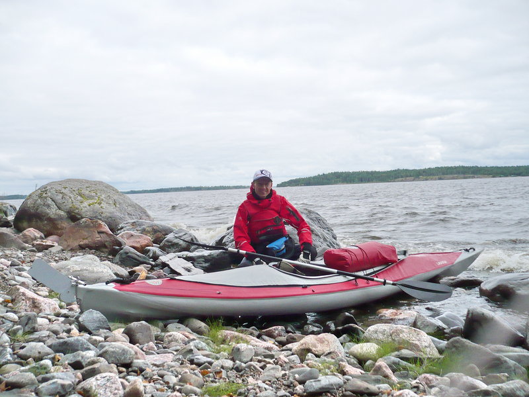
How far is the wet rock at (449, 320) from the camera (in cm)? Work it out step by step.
Opposite edges: (441, 313), (462, 327)
Physical size ≈ 32.0 cm
Size in the image = √((462 - 441)² + (327 - 313)²) = 25 px
Focal length ≈ 420 px
Depth = focal length × physical size / size in the image = 420 × 32.0 / 25 = 537.6 cm
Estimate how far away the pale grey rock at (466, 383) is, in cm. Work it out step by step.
Opposite edges: (446, 374), (485, 388)
Physical size ≈ 30.4 cm
Size in the image = √((485 - 446)² + (388 - 374)²) = 41 px
Depth = focal length × physical size / size in the image = 420 × 30.4 / 41 = 311.4 cm
